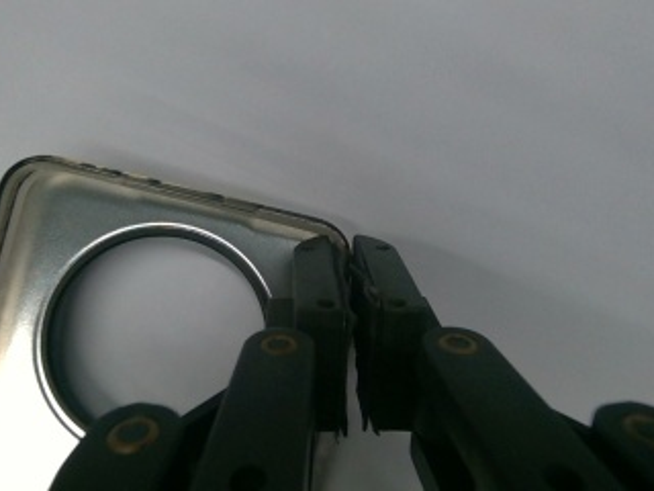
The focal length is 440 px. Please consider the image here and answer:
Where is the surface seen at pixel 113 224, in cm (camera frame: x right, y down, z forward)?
(-4.6, -0.5, 9.2)

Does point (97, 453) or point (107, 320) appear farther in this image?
point (107, 320)

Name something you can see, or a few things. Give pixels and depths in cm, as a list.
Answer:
- lid (23, 307): 8.9 cm

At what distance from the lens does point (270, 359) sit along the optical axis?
6.7cm

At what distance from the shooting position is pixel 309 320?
7.5cm

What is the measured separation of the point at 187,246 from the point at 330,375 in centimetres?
4.9

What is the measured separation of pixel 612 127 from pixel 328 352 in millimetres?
100

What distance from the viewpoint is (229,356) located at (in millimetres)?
110

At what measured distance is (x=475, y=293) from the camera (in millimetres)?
115

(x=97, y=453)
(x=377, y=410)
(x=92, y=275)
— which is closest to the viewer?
(x=97, y=453)

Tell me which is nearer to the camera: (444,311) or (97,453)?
(97,453)

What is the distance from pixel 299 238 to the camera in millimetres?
96

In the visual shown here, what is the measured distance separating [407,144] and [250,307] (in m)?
0.058

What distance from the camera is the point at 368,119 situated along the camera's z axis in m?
0.117

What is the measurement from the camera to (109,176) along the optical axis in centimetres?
9.3

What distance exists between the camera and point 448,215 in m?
0.116

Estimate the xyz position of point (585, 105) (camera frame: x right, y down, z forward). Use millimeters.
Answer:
(68, -37, 120)

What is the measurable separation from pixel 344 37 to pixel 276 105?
0.026 m
